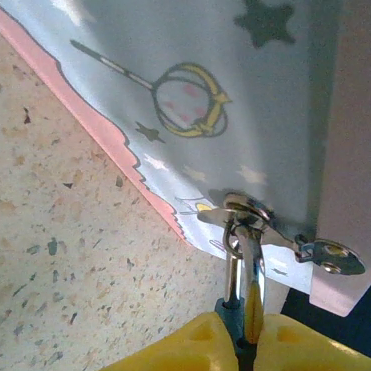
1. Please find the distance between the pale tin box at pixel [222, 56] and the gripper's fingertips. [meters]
approximately 0.067 meters
